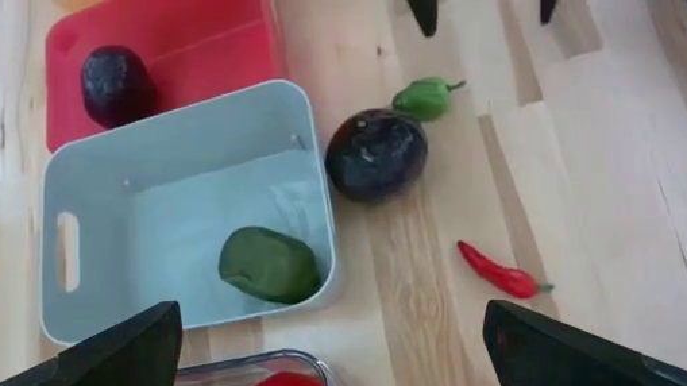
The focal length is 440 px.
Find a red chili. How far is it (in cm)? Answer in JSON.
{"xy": [514, 282], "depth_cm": 26.8}
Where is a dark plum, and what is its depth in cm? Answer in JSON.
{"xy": [377, 147], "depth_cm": 26.4}
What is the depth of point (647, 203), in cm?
26.6
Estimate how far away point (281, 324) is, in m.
0.315
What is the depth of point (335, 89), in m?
0.344
